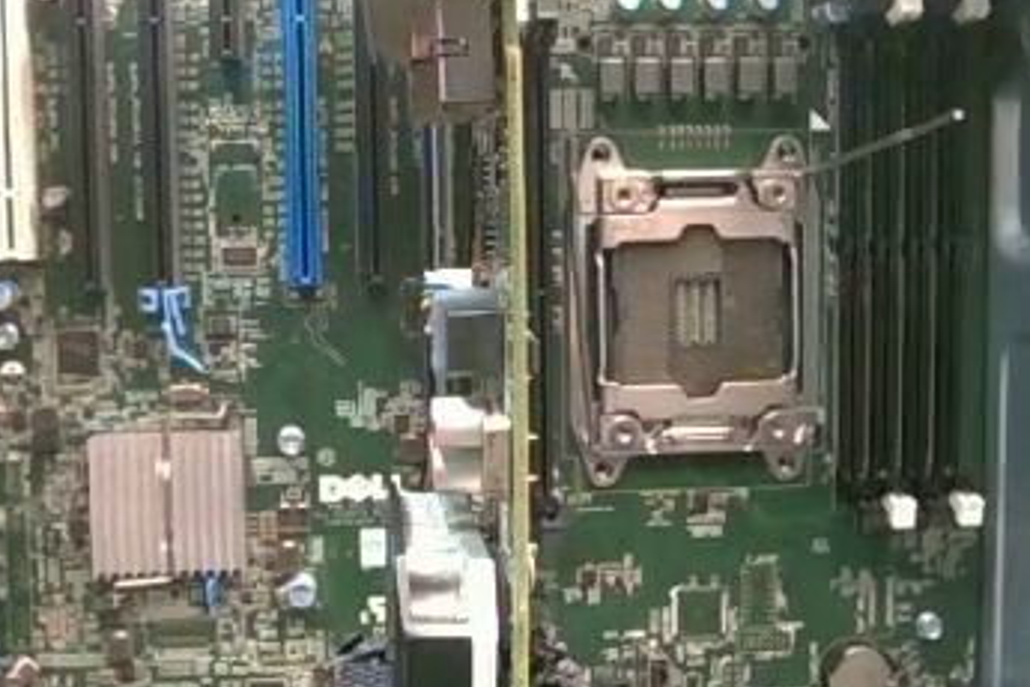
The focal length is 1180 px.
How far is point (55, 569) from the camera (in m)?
0.346
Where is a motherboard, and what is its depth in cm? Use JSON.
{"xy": [225, 261], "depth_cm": 34.2}
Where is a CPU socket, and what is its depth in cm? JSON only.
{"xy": [688, 261], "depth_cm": 34.8}
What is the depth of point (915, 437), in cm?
35.4
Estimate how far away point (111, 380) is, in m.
0.344
